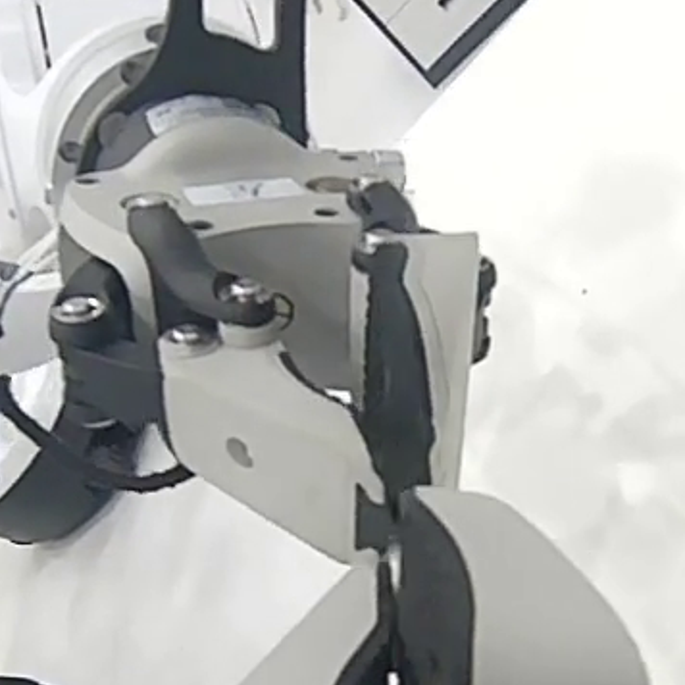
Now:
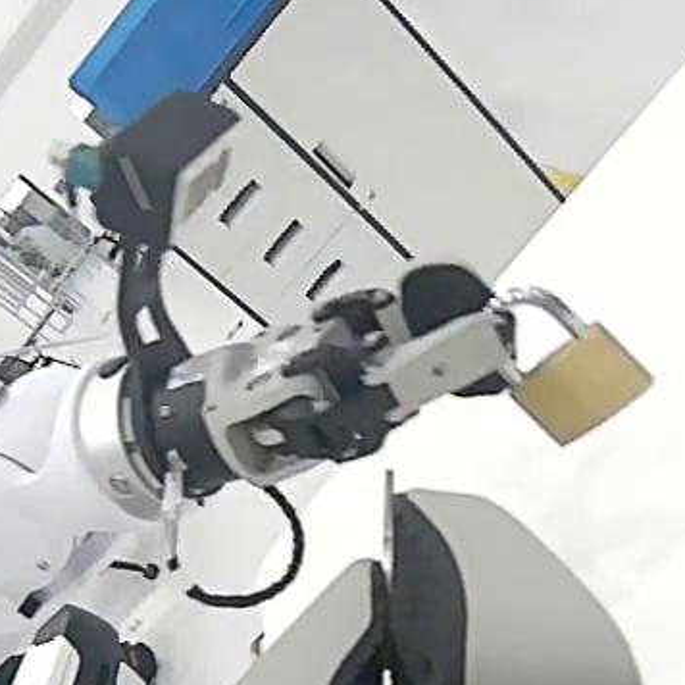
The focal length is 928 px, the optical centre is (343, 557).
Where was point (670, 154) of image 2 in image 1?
out of view
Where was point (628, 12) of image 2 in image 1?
out of view
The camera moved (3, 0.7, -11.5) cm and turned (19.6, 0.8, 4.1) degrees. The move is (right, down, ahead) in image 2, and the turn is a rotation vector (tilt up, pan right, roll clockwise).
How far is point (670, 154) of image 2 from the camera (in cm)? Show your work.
Same point in image 1: out of view, so can't triangulate
Depth by eye ≈ 56.3 cm
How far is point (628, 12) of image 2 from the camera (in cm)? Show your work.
Same point in image 1: out of view, so can't triangulate
Depth by eye ≈ 295.5 cm
